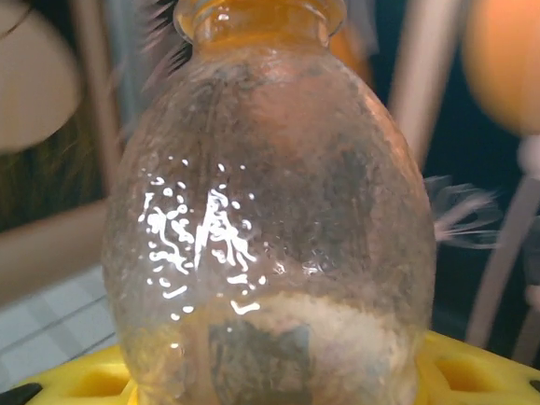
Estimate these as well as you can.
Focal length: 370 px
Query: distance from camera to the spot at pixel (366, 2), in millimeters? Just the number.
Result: 452
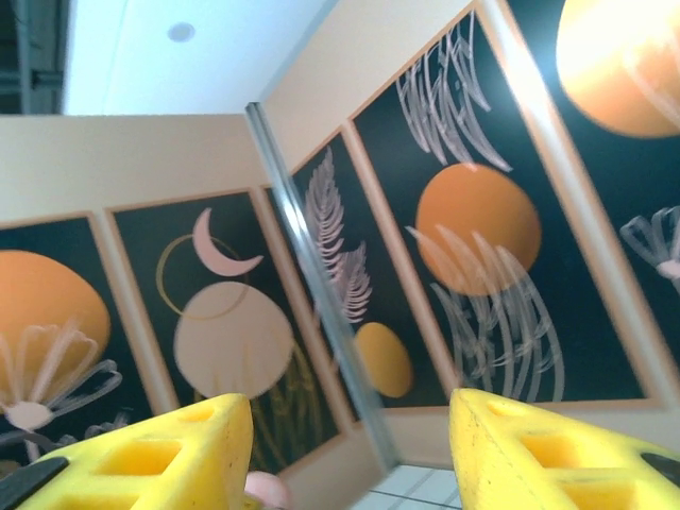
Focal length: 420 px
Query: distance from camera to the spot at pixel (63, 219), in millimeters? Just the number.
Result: 762
